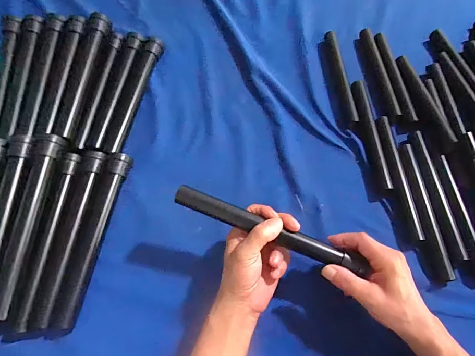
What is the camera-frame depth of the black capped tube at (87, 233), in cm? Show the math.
Edges: (121, 153), (56, 335)
True size parallel to the image plane ≈ 26.8 cm
Apparent size = sqrt((121 - 56)^2 + (335 - 153)^2) = 193 px
Focal length ≈ 300 px
Distance from the camera = focal length * true size / apparent size = 300 * 26.8 / 193 = 41.7 cm
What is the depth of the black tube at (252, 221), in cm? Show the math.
Edges: (176, 193), (371, 272)
True size parallel to the image plane ≈ 25.5 cm
Apparent size = sqrt((371 - 176)^2 + (272 - 193)^2) = 210 px
Distance from the camera = focal length * true size / apparent size = 300 * 25.5 / 210 = 36.4 cm
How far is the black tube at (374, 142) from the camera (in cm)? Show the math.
Edges: (354, 81), (386, 192)
True size parallel to the image plane ≈ 19.6 cm
Apparent size = sqrt((386 - 354)^2 + (192 - 81)^2) = 116 px
Distance from the camera = focal length * true size / apparent size = 300 * 19.6 / 116 = 50.7 cm
